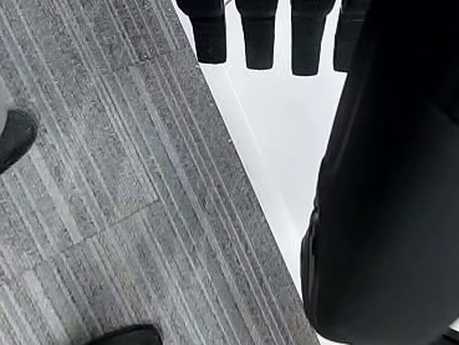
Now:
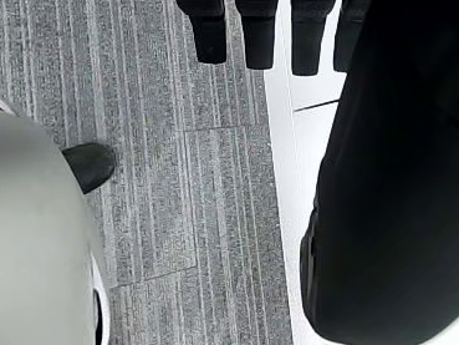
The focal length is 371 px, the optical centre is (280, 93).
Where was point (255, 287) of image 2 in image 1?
[224, 201]
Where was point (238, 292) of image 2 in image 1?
[208, 210]
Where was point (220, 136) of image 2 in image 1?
[142, 70]
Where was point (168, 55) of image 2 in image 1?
out of view
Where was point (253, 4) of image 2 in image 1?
on the gripper
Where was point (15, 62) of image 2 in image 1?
out of view
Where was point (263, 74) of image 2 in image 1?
out of view
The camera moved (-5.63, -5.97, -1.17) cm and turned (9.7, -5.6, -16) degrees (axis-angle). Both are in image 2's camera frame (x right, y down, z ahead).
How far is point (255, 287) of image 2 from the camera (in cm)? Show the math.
Match in image 1: (224, 201)
Lens distortion: small
With the camera's turn undone = (224, 201) rotated by (-9.7, 5.6, 16) degrees = (220, 254)
Parallax in x = 220 - 255 = -35 px
Pixels from centre = 220 - 280 = -60 px
Depth = (focal length × move right - pixels from centre × move ahead) / parallax = (371 × (-5.63) - (-60) × (-1.17)) / (-35) = (-2088.73 - 70.2) / (-35) = -2158.93 / (-35) = 61.7 cm
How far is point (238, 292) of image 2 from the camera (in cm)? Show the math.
Match in image 1: (208, 210)
Lens distortion: small
With the camera's turn undone = (208, 210) rotated by (-9.7, 5.6, 16) degrees = (202, 259)
Parallax in x = 202 - 238 = -36 px
Pixels from centre = 202 - 280 = -78 px
Depth = (focal length × move right - pixels from centre × move ahead) / parallax = (371 × (-5.63) - (-78) × (-1.17)) / (-36) = (-2088.73 - 91.26) / (-36) = -2179.99 / (-36) = 60.6 cm
